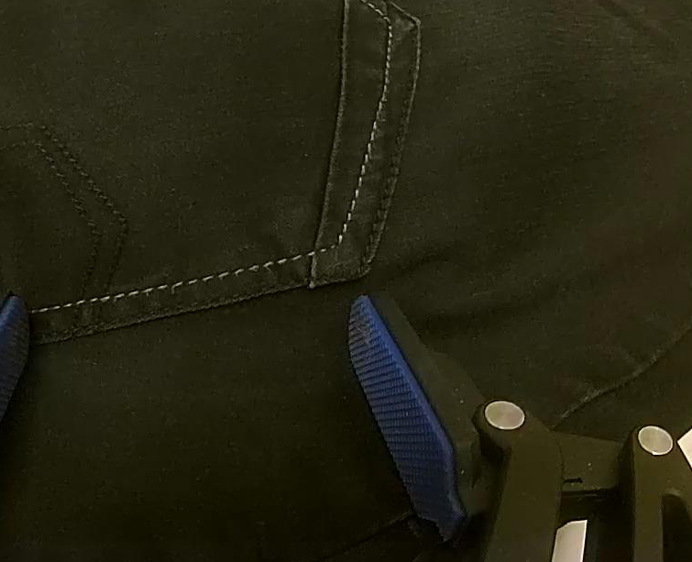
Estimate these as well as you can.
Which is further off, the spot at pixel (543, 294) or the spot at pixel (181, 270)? The spot at pixel (543, 294)
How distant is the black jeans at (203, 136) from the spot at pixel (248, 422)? About 6.7 cm
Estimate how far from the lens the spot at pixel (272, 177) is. About 13.3 cm
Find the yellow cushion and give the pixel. Not visible
